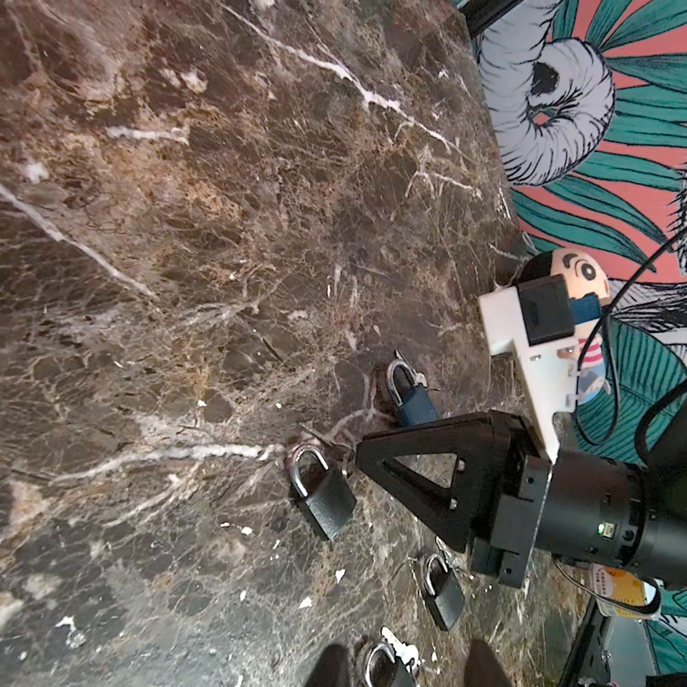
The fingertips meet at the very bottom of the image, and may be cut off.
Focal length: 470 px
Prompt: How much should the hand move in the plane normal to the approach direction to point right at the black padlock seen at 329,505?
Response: 3.9 centimeters left, 8.4 centimeters down

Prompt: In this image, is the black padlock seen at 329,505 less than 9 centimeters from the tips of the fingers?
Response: No

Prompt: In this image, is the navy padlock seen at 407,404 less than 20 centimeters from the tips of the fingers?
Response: No

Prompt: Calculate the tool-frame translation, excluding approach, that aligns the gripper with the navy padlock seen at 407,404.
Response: 0.9 centimeters right, 6.8 centimeters down

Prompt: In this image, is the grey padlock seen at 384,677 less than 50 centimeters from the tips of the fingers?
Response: Yes

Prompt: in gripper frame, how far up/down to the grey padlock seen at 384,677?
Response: 18.7 centimeters down

